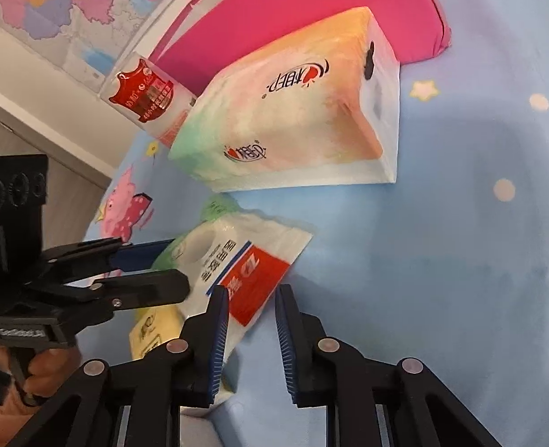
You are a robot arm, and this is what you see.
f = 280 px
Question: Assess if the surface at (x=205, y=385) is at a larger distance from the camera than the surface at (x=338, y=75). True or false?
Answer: False.

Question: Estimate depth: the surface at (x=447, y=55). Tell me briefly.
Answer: Maybe 0.120 meters.

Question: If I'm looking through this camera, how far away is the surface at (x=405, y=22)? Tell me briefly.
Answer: That's 0.110 meters.

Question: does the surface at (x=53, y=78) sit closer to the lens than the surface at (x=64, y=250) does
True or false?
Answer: False.

